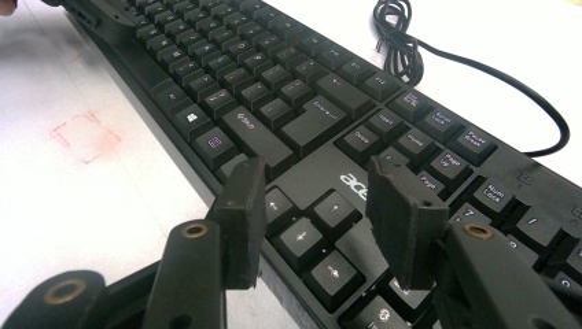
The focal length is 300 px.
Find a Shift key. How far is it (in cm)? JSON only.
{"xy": [253, 137], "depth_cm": 15.5}
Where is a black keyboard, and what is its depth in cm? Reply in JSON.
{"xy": [249, 87], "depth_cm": 17.7}
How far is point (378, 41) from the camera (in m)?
0.23
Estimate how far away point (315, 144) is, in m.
0.15
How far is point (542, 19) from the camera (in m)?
0.26
